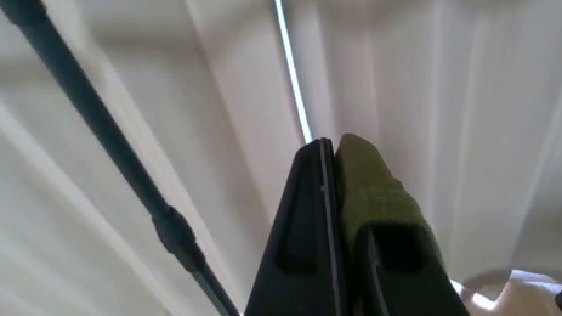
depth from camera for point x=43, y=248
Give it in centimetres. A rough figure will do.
Maybe 90 cm.
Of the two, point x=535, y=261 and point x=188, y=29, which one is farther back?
Point x=535, y=261, by depth.
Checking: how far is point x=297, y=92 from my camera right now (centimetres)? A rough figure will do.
Approximately 56 cm.
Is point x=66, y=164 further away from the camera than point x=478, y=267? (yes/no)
no
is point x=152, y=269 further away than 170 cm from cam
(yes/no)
no
